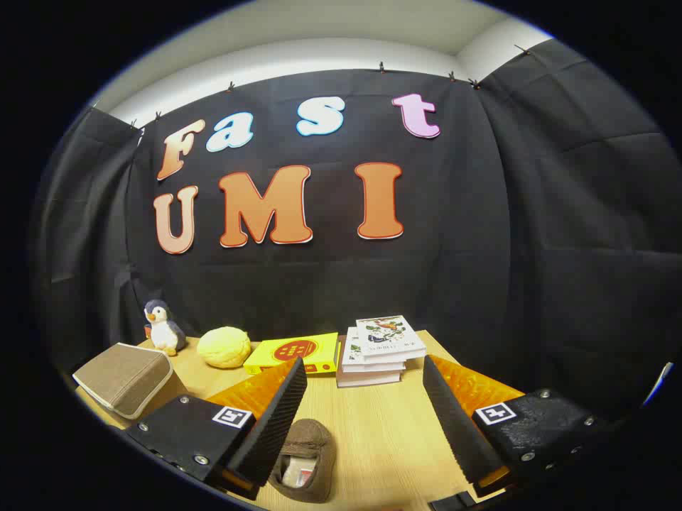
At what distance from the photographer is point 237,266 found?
2.743 ft

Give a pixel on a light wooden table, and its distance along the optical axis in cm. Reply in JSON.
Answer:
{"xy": [374, 433], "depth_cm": 29.7}

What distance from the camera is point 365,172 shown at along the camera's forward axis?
0.791 m

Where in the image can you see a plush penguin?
(163,326)

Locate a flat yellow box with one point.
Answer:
(293,353)

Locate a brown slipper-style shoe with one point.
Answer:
(305, 460)

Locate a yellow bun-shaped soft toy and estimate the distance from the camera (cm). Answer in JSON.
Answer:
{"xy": [225, 348], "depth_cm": 54.3}

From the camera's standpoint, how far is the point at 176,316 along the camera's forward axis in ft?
2.903

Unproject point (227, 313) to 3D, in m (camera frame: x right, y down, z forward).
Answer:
(-0.472, 0.264, 0.852)

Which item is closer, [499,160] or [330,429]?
[330,429]

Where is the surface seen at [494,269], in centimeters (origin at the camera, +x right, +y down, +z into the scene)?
(59.6, 5.7, 76.6)

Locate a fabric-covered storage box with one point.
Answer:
[122, 379]

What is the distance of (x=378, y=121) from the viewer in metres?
0.771

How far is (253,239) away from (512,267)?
1.028m

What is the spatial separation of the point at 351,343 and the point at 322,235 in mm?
428

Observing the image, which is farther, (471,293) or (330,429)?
(471,293)

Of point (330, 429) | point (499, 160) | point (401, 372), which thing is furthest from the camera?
point (499, 160)

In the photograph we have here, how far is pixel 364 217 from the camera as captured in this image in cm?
80.8

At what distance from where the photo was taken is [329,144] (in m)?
0.782

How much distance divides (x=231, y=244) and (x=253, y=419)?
0.852m

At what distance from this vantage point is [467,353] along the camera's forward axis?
2.695 feet

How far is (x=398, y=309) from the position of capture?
2.737 feet

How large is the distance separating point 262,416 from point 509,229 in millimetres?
989
